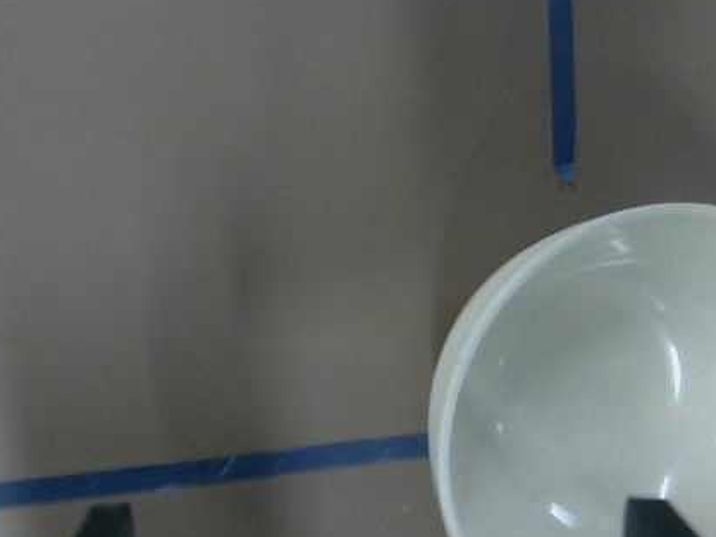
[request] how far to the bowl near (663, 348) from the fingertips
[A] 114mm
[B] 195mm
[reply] [B]
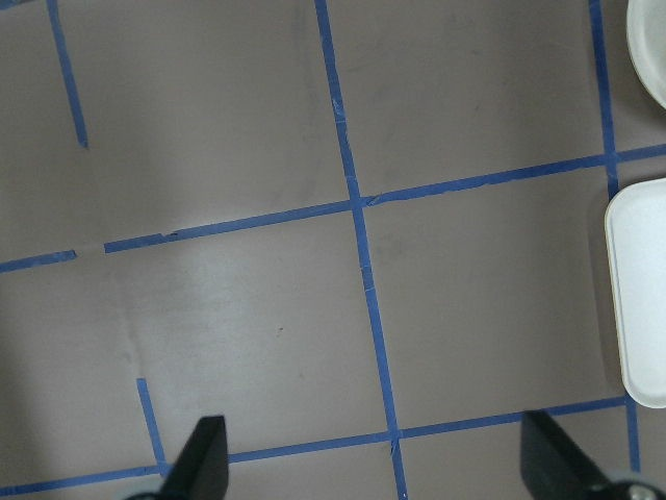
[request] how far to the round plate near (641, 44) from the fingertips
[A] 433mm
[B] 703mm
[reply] [A]
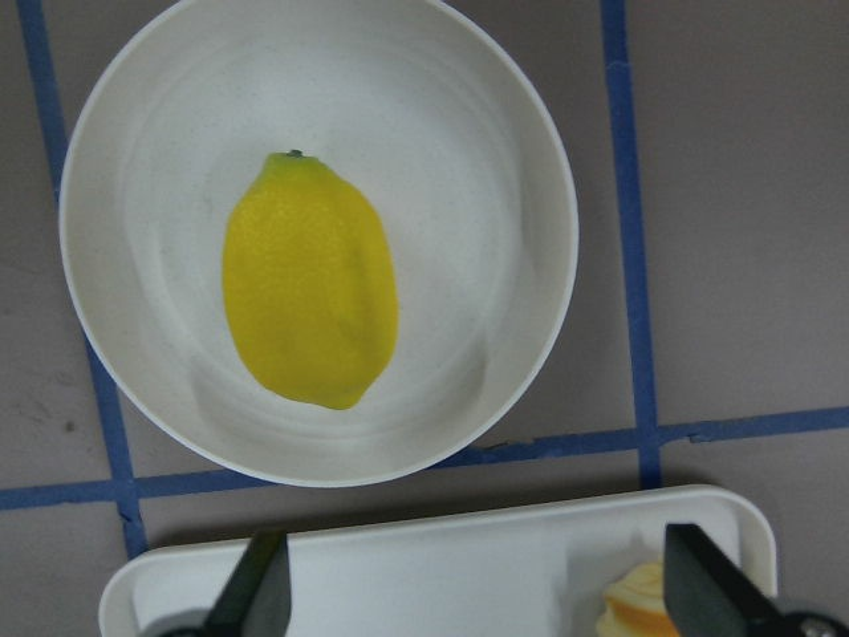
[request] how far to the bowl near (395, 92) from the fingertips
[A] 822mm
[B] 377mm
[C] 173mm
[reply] [C]
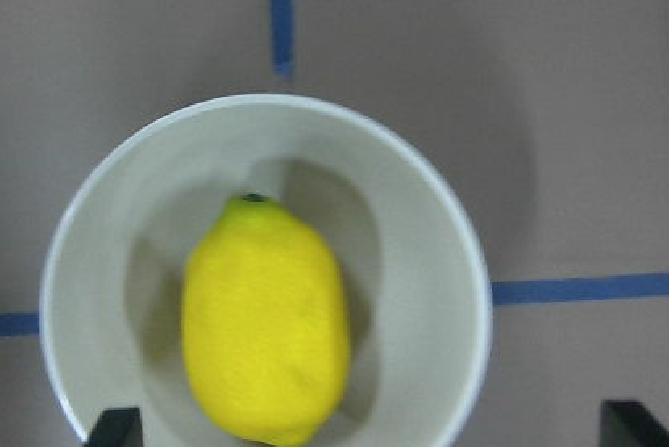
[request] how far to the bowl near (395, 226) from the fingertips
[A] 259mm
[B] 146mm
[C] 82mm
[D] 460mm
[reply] [B]
